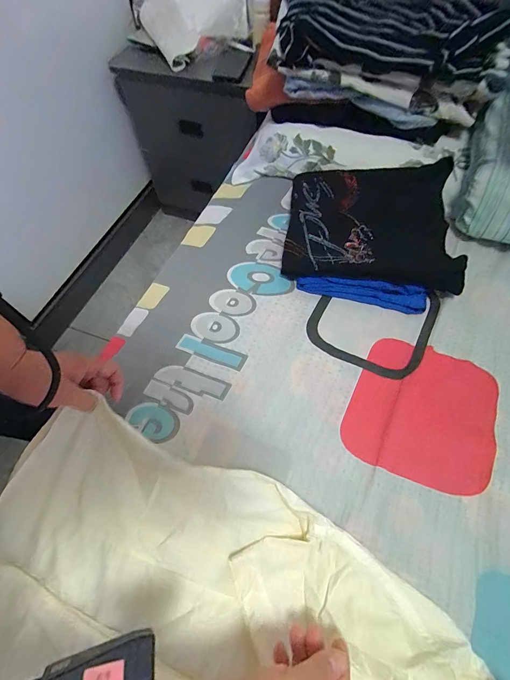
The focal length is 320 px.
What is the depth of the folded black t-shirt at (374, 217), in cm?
56.7
